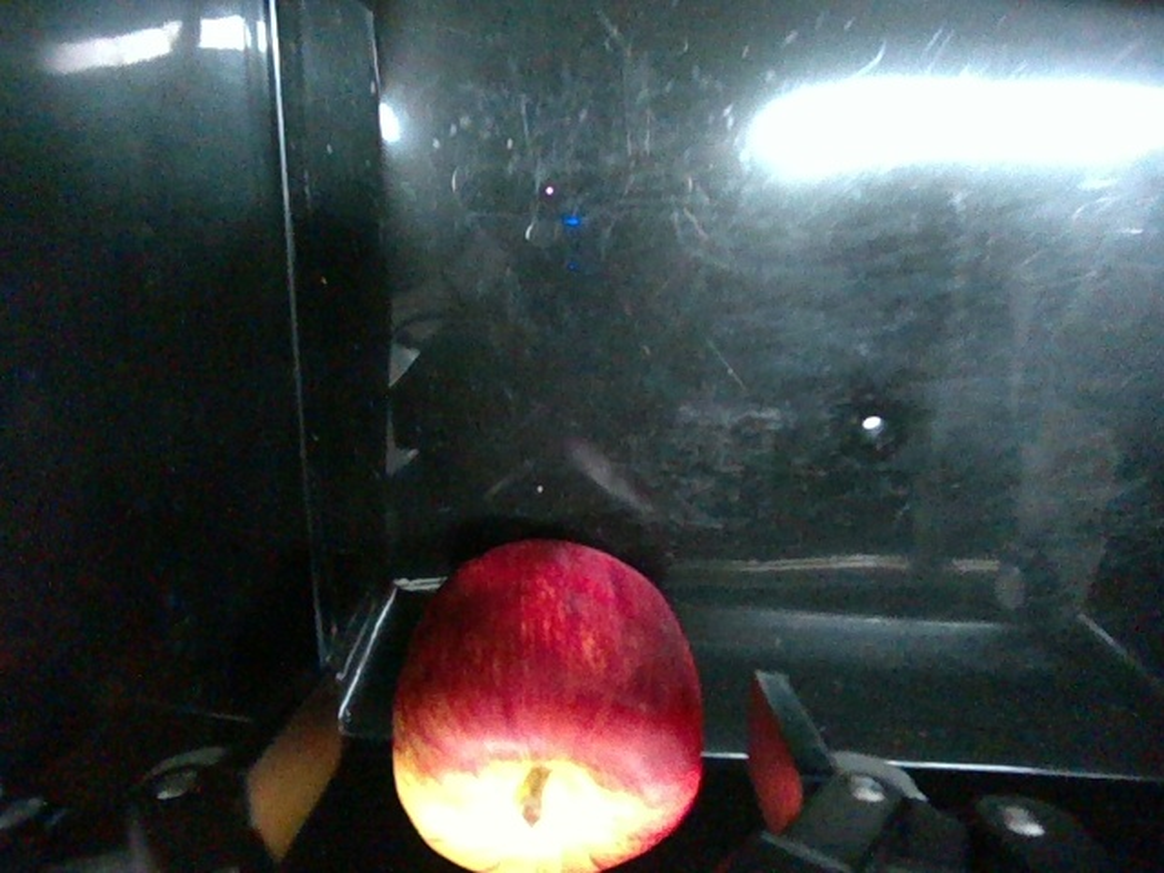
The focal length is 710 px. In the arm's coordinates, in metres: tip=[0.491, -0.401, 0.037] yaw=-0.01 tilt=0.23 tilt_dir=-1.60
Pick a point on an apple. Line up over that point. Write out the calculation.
Apple: pixel (548, 713)
Spot straight below the gripper: (543, 710)
Error right in the image ≈ 0.003 m
Error up in the image ≈ 0.018 m
Image right, in the arm's axes = (cos(yaw), sin(yaw)) = (cos(-0.01), sin(-0.01)) = (1.000, -0.010)
Image up, in the arm's axes = (-sin(yaw), cos(yaw)) = (0.010, 1.000)
Move = error right · image right + error up · image up = 0.003 · (1.000, -0.010) + 0.018 · (0.010, 1.000) = (0.003, 0.018) m
New position = tip + move = (0.491, -0.401) + (0.003, 0.018) = (0.494, -0.383) m
Length of the move = √(0.003² + 0.018²) = 0.018 m
Lined up before moving (within 0.02 m)? 0.018 < 0.02, so yes
